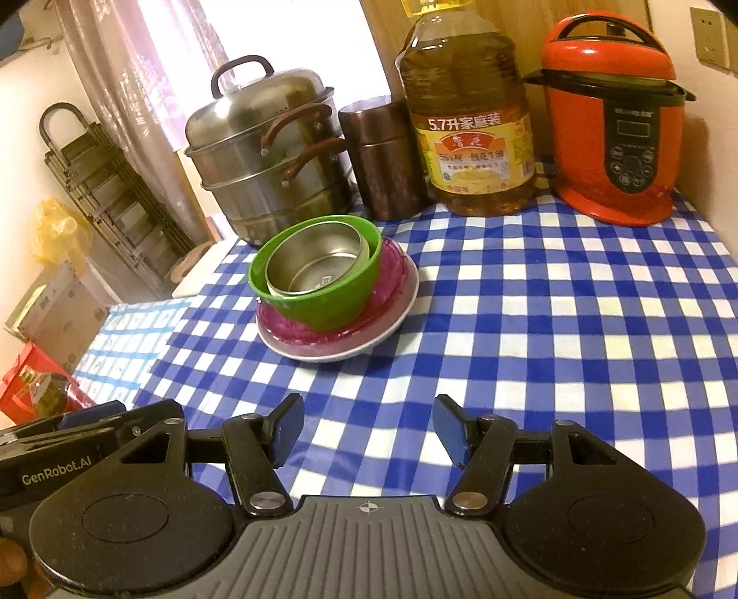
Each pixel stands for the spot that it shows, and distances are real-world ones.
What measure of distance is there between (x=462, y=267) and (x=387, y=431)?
0.733ft

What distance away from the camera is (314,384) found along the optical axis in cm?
36.2

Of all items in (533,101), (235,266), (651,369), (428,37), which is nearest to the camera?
(651,369)

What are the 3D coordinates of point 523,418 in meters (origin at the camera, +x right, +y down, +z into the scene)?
(0.131, 0.084, 0.261)

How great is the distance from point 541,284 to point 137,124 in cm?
218.0

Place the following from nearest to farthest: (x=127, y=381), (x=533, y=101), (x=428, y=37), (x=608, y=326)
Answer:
(x=608, y=326), (x=428, y=37), (x=533, y=101), (x=127, y=381)

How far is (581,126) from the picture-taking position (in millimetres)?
315

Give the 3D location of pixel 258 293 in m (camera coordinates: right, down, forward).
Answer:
(-0.108, -0.024, 0.330)

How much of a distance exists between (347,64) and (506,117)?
1.146 meters

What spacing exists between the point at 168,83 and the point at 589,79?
187.8cm

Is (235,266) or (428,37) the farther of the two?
(235,266)

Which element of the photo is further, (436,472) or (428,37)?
(428,37)

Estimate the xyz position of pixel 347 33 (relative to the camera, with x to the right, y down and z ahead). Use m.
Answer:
(-0.083, -1.142, 1.035)

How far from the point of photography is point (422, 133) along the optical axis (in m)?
0.424

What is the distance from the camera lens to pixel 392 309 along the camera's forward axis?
0.357 meters

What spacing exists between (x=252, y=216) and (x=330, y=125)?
194 mm

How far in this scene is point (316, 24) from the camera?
1.014 metres

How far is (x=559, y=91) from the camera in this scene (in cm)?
31.1

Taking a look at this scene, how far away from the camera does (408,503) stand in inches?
2.25

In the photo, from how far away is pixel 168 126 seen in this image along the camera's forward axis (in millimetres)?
1406

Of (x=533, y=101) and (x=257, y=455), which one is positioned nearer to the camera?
(x=257, y=455)

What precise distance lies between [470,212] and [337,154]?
0.234m

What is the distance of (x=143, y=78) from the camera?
3.902 feet
